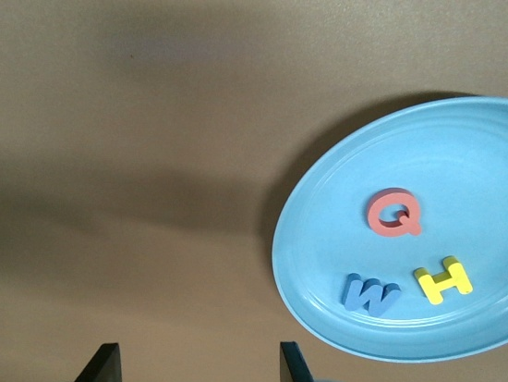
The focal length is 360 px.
How far does the hand need to go straight ahead to be even with the round shallow blue plate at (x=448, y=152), in cm? Return JSON.
=> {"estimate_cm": 5.8}
Going by the picture from the wrist, should the gripper shift up or shift down to point at the round shallow blue plate? Return JSON.
=> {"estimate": "up"}
Work out how far left or right the round shallow blue plate is from the claw. (Unit: cm) Return JSON. Use signs: + is left.
=> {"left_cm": -14.5}
